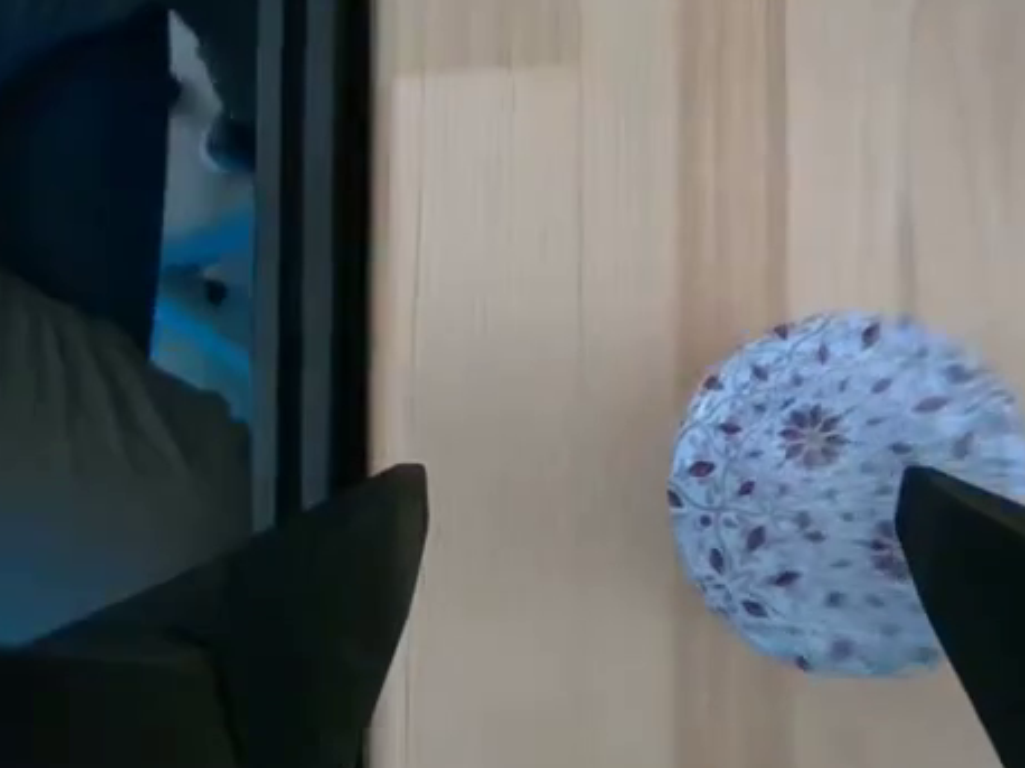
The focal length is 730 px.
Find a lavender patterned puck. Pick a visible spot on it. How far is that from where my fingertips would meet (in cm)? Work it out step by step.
Where the fingertips would meet: pixel (674, 498), depth ≈ 10.9 cm
Lavender patterned puck: pixel (853, 491), depth ≈ 11.6 cm
Forward = object depth − fingertip depth = 11.6 − 10.9 = 0.7 cm
Right of the fingertips ≈ 2.9 cm
Down from the fingertips ≈ 0.0 cm
Total distance = √(forward² + right² + down²) = √(0.7² + 2.9² + 0.0²) = 3.0 cm
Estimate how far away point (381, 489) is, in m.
0.09
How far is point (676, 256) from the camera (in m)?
0.16
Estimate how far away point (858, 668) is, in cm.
11.8
